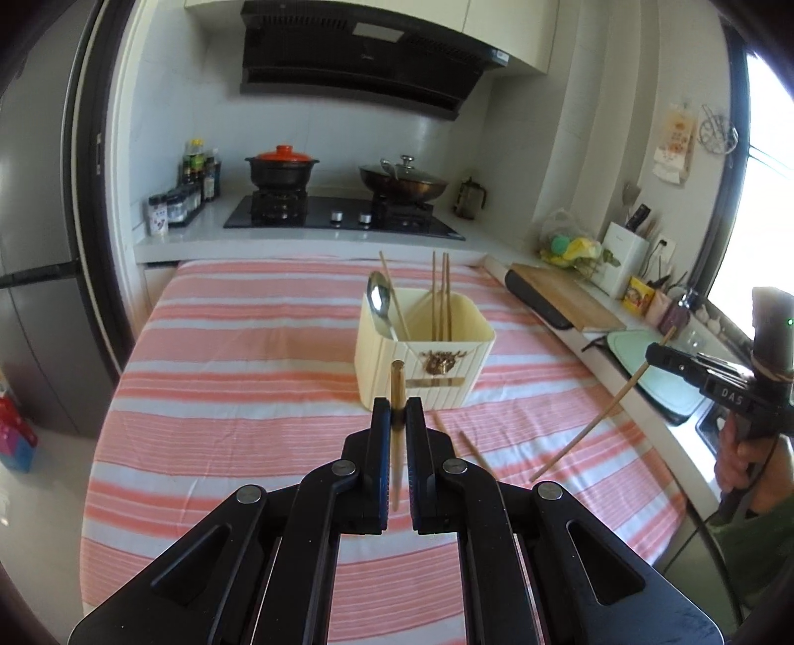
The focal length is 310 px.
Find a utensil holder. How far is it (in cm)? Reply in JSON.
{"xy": [442, 370], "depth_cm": 36.9}
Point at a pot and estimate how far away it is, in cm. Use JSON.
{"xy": [403, 184], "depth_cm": 88.2}
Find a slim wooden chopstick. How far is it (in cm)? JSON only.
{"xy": [403, 325], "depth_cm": 42.3}
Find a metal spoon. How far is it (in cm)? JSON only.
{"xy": [378, 294], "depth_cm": 39.8}
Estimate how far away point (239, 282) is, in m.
0.596
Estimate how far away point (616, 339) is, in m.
0.568
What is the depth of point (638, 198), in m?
0.812
